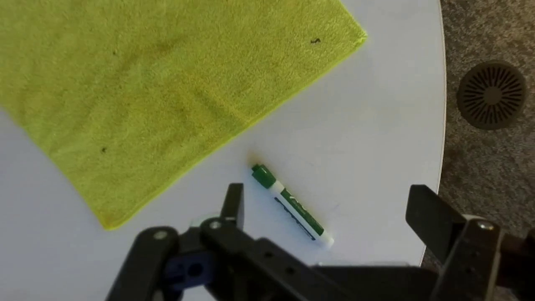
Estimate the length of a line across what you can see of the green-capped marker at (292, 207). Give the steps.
True span ≈ 12.5 cm
Opposite edges: (253, 165), (328, 245)
Span in pixels = sqrt((328 - 253)^2 + (245 - 165)^2) = 110 px
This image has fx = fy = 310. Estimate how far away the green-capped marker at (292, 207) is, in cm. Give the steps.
Distance from the camera = focal length * true span / span in pixels = 310 * 12.5 / 110 = 35.2 cm
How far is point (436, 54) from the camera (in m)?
0.325
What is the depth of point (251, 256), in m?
0.090
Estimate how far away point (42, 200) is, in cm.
37.0
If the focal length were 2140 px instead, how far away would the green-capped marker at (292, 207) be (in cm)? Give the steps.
Distance from the camera = focal length * true span / span in pixels = 2140 * 12.5 / 110 = 243.2 cm
